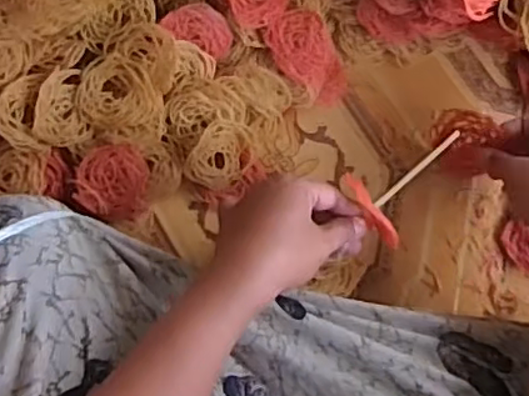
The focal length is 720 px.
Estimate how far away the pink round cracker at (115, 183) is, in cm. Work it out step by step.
Endpoints: (111, 143), (111, 223)
Physical size ≈ 6.4 cm
Size in the image = 223 − 143 = 80 px
Distance from the camera = focal length × physical size / size in the image = 720 × 6.4 / 80 = 57.6 cm
